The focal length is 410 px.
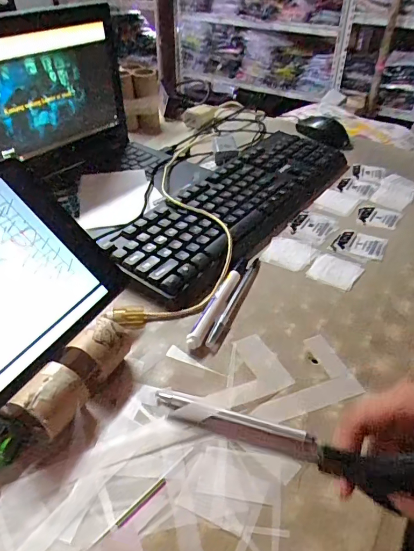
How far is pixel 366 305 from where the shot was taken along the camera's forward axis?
435 millimetres

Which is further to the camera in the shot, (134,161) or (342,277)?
(134,161)

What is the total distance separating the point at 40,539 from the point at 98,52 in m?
0.655

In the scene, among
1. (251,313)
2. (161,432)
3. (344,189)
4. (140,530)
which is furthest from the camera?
(344,189)

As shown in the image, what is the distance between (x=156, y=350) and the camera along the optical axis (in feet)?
1.272

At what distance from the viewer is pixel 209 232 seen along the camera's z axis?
0.499 metres

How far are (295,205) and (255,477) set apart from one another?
15.30 inches

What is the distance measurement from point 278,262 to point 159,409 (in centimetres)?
24.2

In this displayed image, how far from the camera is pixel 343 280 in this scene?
0.468 meters

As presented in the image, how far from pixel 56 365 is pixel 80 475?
3.22 inches

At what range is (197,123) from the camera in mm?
846

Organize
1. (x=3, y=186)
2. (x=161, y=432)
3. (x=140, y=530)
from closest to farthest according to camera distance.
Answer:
(x=140, y=530) → (x=161, y=432) → (x=3, y=186)

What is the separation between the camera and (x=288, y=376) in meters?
0.364

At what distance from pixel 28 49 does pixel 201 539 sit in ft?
2.701

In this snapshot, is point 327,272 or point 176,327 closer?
point 176,327

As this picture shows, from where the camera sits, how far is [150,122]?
83.1 centimetres

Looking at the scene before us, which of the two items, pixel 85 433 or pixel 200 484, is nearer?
pixel 200 484

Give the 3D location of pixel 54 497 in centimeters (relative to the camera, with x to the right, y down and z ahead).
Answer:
(-10.6, 15.4, 28.1)

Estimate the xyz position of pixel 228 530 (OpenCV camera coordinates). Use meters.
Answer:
(0.014, 0.167, 0.266)

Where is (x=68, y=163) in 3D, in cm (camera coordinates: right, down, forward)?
(-21.7, -17.5, 63.5)

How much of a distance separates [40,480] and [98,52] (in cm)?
61.8

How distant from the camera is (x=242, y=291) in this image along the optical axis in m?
0.446

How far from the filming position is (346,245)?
51.9cm
